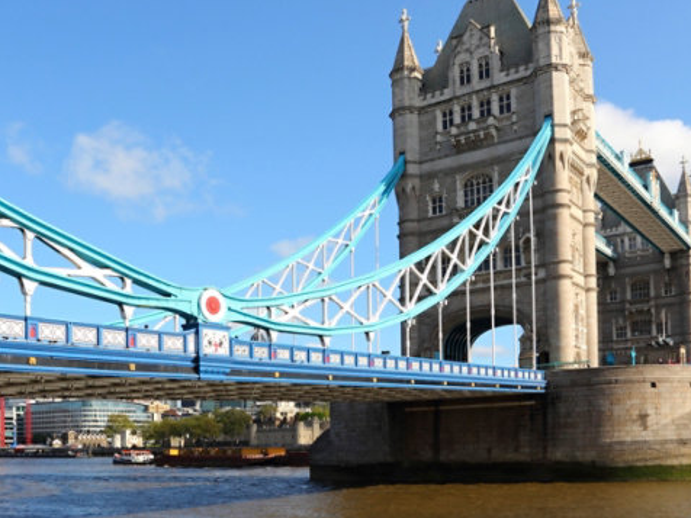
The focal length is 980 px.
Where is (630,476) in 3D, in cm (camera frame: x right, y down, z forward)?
(1129, 863, 3968)

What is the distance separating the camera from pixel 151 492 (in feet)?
142

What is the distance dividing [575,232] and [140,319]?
2711cm

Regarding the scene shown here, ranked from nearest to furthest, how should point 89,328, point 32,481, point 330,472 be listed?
point 89,328 → point 330,472 → point 32,481

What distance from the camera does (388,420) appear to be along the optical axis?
44.9m

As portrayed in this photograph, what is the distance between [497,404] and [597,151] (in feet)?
60.7

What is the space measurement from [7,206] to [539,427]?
26.8 metres

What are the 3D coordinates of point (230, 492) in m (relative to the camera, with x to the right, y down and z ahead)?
(-4.89, 9.91, 41.59)

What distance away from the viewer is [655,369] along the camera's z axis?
135 ft

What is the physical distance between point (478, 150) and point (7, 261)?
33.6 meters

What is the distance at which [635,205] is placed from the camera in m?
66.4

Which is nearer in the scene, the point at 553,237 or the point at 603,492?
the point at 603,492

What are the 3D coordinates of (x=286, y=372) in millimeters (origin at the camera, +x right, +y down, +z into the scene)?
(-1783, 3427, 29739)

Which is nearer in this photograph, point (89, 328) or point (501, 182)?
point (89, 328)

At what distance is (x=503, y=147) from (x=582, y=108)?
581 cm

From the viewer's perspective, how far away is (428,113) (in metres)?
53.2

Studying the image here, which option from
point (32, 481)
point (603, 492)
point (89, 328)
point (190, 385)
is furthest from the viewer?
point (32, 481)

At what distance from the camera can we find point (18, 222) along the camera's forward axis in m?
22.4

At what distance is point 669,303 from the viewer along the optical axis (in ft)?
258

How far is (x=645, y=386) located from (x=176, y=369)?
884 inches

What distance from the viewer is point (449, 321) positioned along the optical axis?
167 ft

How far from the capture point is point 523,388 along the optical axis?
1610 inches

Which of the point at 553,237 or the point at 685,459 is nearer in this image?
the point at 685,459
